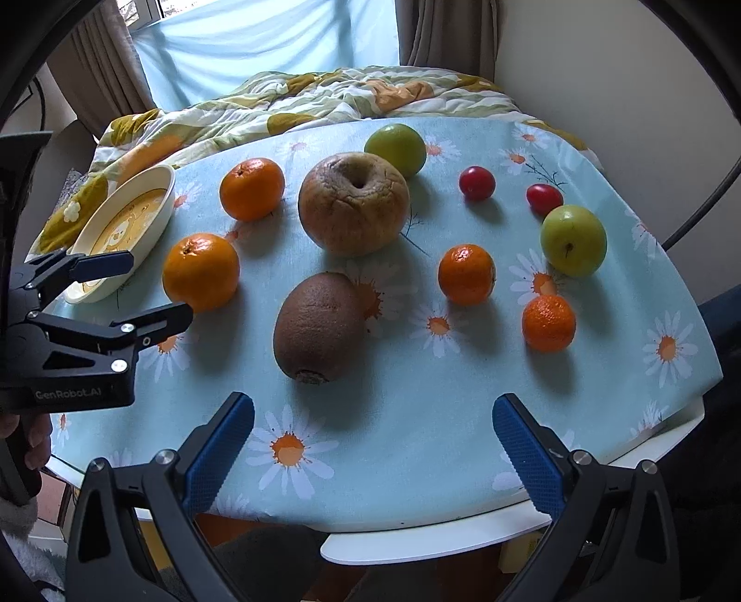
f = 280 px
Question: The kiwi is fixed in place; which horizontal direction should the big orange located at (202, 271) be shifted to reach it?
Options: right | left
Answer: right

Question: Is the kiwi narrow enough for fingers limited to a 30 mm opening?
Options: Yes | No
Answer: No

